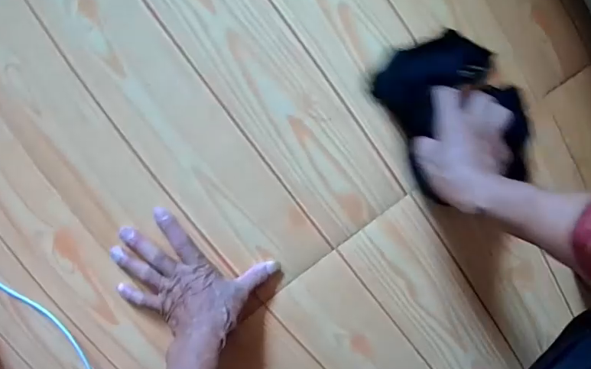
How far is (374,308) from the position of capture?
1.743 feet

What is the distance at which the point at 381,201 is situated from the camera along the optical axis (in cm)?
50.7

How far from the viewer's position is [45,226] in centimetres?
48.3

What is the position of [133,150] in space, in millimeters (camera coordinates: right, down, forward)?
(-173, -41, 481)

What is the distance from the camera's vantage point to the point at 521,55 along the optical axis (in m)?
0.485

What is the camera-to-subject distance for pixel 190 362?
393 millimetres

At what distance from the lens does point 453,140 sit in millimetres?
416

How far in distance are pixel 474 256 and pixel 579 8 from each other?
1.130 feet

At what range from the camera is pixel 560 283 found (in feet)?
1.745

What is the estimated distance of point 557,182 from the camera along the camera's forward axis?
509 mm

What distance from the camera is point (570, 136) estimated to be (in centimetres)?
50.8

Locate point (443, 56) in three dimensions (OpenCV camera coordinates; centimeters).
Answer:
(15.1, -14.2, 47.5)

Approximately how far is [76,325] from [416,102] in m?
0.456

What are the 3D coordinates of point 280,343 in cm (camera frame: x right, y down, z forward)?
(-2.0, 18.3, 52.6)
